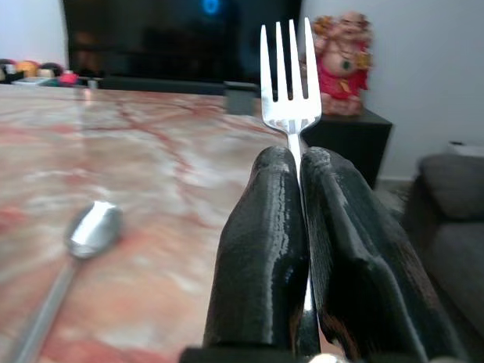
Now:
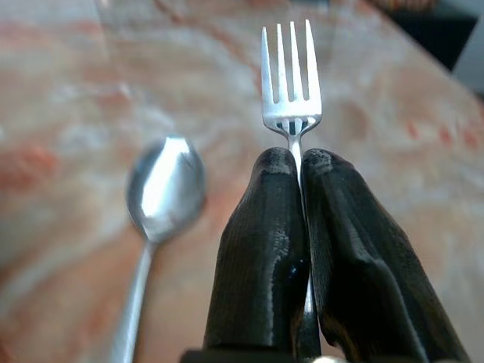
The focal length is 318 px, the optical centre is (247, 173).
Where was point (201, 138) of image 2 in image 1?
[127, 204]
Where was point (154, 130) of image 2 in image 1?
[95, 198]
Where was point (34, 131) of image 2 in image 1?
[9, 198]
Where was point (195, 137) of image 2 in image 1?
[124, 203]
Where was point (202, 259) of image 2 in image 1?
[107, 269]
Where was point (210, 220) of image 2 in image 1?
[119, 249]
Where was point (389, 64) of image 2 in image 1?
hidden
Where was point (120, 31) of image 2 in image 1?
[88, 132]
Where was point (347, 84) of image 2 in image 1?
[243, 171]
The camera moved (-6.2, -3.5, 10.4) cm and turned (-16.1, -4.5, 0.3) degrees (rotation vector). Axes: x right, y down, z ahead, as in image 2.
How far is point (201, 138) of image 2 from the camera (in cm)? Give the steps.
Match in image 1: (127, 204)
Lens distortion: small
Without the rotation = (127, 204) rotated by (16.1, 4.5, -0.3) degrees = (154, 115)
Parallax in x = 154 - 201 = -47 px
Pixels from centre = 154 - 247 = -93 px
Depth = (focal length * move right - pixels from centre * move ahead) / parallax = (318 * (-6.2) - (-93) * 10.4) / (-47) = (-1971.6 - (-967.2)) / (-47) = -1004.4 / (-47) = 21.4 cm
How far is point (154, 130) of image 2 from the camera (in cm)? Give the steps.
Match in image 1: (95, 198)
Lens distortion: small
Without the rotation = (95, 198) rotated by (16.1, 4.5, -0.3) degrees = (122, 109)
Parallax in x = 122 - 154 = -32 px
Pixels from centre = 122 - 247 = -125 px
Depth = (focal length * move right - pixels from centre * move ahead) / parallax = (318 * (-6.2) - (-125) * 10.4) / (-32) = (-1971.6 - (-1300)) / (-32) = -671.6 / (-32) = 21.0 cm
